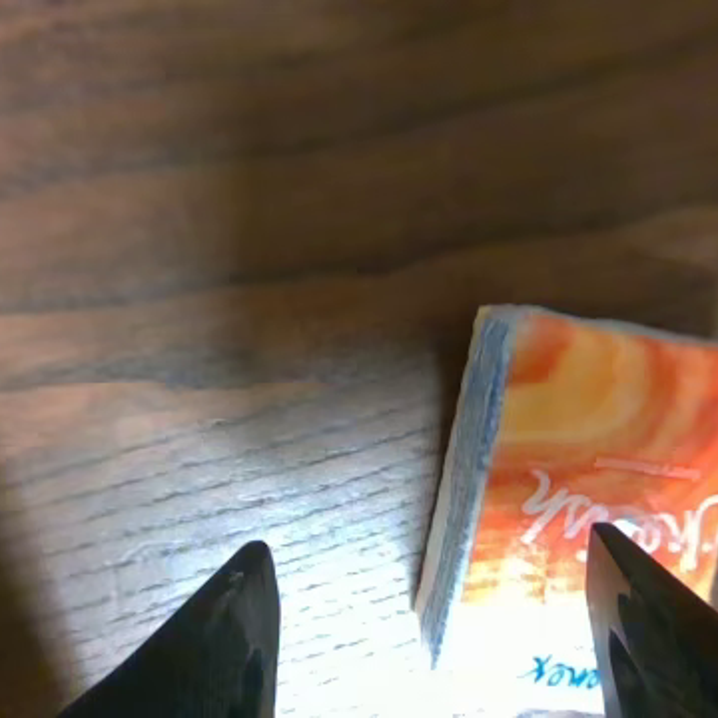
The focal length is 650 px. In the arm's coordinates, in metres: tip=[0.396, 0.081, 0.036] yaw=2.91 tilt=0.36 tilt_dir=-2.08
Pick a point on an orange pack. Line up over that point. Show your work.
Orange pack: pixel (609, 411)
Where the gripper would land: (393, 500)
Gap right in the picture ≈ 0.034 m
Gap up in the picture ≈ 0.025 m
Picture right, in the arm's axes = (cos(yaw), sin(yaw)) = (cos(2.91), sin(2.91)) = (-0.973, 0.230)
Picture up, in the arm's axes = (-sin(yaw), cos(yaw)) = (-0.230, -0.973)
Move = gap right · picture right + gap up · picture up = 0.034 · (-0.973, 0.230) + 0.025 · (-0.230, -0.973) = (-0.039, -0.017) m
Goal = tip + move = (0.396, 0.081) + (-0.039, -0.017) = (0.357, 0.064) m
Distance to move = √((-0.039)² + (-0.017)²) = 0.043 m
Lined up to begin with (within 0.02 m)? 0.043 ≥ 0.02, so no
